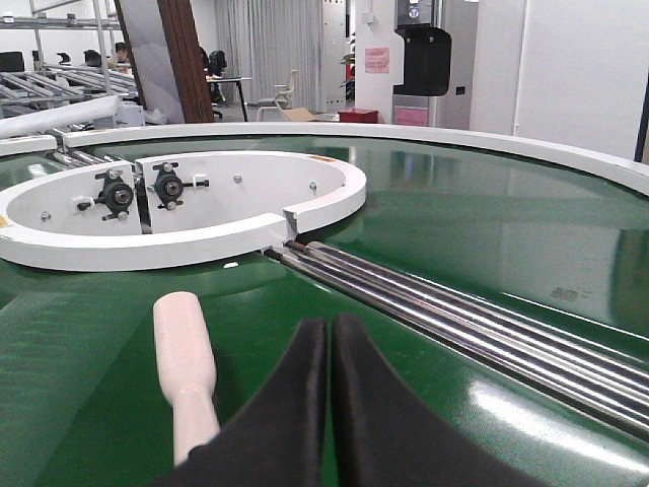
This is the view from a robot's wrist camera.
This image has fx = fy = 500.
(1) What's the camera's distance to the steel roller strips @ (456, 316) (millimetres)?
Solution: 511mm
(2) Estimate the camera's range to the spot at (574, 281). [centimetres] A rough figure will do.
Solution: 58cm
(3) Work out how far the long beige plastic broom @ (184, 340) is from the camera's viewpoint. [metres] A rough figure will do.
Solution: 0.37m
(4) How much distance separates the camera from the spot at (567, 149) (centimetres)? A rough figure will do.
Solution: 115cm
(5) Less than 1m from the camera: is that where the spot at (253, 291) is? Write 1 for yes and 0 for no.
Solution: 1
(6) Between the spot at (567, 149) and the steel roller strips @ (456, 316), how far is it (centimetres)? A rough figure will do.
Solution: 81cm
